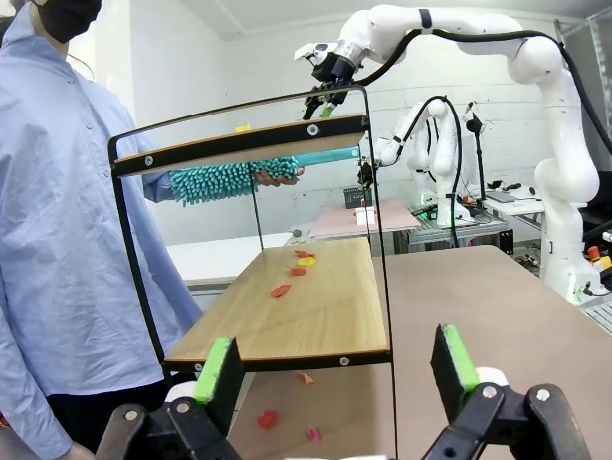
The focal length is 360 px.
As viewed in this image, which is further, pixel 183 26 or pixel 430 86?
pixel 430 86

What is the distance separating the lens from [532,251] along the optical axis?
10.268 ft

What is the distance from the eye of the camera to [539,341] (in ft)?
1.562

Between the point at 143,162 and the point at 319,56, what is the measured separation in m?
0.681

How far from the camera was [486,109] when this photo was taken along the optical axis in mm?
3290

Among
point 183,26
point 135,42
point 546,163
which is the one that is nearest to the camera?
point 546,163

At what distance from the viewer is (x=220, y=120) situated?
10.328 feet

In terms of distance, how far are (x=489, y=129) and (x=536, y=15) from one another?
1632mm

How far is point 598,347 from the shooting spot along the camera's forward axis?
0.403m

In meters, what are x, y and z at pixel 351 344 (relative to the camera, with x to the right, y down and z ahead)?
(0.038, 0.094, 0.287)

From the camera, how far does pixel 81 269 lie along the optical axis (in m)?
0.432

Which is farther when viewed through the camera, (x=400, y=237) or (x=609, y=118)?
(x=609, y=118)

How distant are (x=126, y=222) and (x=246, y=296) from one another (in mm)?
194

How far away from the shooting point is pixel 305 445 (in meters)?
0.371

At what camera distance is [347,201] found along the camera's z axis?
2.602 metres

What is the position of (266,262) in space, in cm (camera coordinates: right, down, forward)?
(-6.4, 5.2, 57.6)

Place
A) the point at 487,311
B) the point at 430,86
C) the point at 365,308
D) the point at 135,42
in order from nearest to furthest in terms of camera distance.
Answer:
the point at 365,308 → the point at 487,311 → the point at 135,42 → the point at 430,86

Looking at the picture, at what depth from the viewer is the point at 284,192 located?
142.91 inches

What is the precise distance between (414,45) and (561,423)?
151.79 inches

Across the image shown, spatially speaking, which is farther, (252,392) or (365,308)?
(252,392)

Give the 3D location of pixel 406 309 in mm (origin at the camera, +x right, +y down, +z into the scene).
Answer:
(202, 159, 695)

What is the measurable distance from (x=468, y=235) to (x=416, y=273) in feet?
3.691

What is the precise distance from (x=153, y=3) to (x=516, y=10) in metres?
3.649
